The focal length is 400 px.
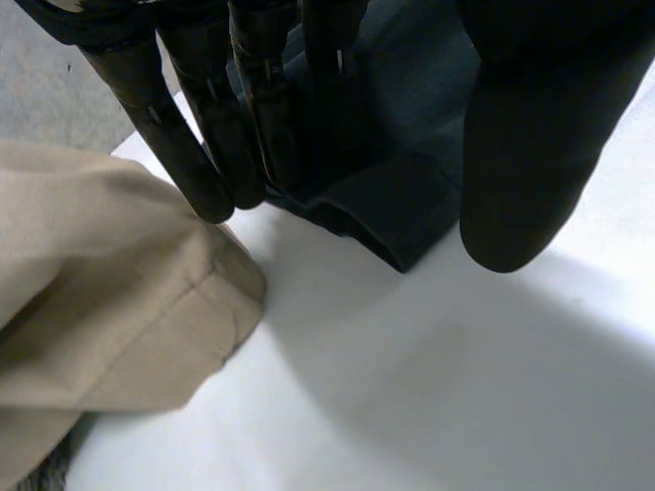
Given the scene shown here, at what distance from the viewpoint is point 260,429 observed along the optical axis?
0.446 feet

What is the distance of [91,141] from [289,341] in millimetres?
514

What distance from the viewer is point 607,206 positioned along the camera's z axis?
0.120 m

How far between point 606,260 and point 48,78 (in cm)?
59.2

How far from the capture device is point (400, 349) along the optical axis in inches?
4.99

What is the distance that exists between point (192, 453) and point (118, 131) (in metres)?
0.517

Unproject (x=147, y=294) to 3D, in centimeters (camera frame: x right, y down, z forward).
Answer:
(-6.5, 1.6, 14.5)

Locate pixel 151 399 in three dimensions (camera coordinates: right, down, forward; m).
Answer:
(-0.069, 0.059, 0.156)

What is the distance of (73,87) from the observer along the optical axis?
0.494 metres

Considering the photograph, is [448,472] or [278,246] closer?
[448,472]

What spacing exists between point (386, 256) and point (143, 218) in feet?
0.284

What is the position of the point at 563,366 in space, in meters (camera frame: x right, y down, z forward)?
(0.060, 0.030, 0.101)

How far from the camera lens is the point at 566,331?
4.15 inches

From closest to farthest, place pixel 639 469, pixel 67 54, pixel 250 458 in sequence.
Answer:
pixel 639 469 < pixel 250 458 < pixel 67 54

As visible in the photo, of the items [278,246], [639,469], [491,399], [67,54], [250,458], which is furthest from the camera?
[67,54]

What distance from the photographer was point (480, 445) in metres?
0.100

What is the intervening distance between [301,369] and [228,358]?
37 mm

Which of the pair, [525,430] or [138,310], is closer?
[525,430]

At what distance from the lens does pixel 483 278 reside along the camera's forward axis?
127mm

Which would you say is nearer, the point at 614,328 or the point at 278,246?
the point at 614,328

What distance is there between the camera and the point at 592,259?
0.371 feet

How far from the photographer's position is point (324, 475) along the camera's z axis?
11.6cm
